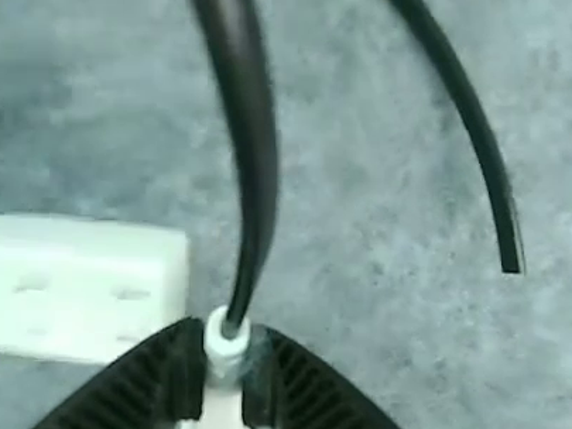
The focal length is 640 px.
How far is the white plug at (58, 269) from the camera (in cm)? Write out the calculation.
True span ≈ 3.2 cm
Endpoints: (49, 357), (64, 215)
Span in the image = √((64 - 49)² + (357 - 215)²) = 143 px
Depth = focal length · true span / span in the image = 640 · 3.2 / 143 = 14.3 cm
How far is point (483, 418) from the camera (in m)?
0.179
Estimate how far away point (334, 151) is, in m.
0.142
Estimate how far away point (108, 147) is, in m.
0.141
